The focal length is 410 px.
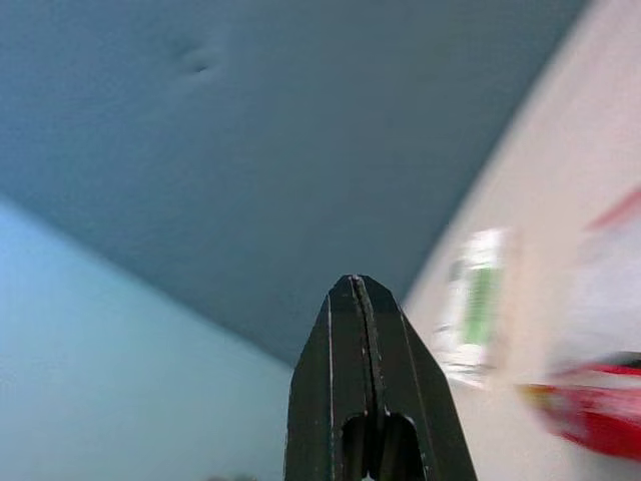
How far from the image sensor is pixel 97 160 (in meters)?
0.422

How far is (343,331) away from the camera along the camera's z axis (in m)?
0.079

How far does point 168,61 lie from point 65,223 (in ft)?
0.663

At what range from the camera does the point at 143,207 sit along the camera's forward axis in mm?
427

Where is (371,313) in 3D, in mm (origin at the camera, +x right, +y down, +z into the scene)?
(10, 16, 83)

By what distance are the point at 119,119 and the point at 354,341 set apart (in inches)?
17.12

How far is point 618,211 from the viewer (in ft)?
0.887

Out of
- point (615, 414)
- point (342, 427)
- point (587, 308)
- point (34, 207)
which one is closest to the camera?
point (342, 427)

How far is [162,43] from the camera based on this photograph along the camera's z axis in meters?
0.433

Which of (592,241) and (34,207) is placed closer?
(592,241)

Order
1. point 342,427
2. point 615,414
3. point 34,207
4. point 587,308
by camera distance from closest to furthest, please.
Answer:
1. point 342,427
2. point 615,414
3. point 587,308
4. point 34,207

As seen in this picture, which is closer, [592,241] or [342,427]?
[342,427]

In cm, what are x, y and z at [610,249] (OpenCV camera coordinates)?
(18.3, 0.9, 25.4)

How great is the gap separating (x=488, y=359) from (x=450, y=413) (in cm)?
24.7

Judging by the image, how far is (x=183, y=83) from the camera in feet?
1.430

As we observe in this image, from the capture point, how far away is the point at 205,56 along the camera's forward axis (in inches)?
17.30

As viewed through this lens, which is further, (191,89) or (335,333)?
(191,89)

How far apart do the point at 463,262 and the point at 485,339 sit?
139 mm

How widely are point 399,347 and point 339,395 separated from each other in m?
0.015

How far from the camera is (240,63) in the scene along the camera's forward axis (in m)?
0.445

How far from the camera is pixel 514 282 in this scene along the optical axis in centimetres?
32.5

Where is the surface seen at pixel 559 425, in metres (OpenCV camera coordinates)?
(0.121, 0.097, 0.204)
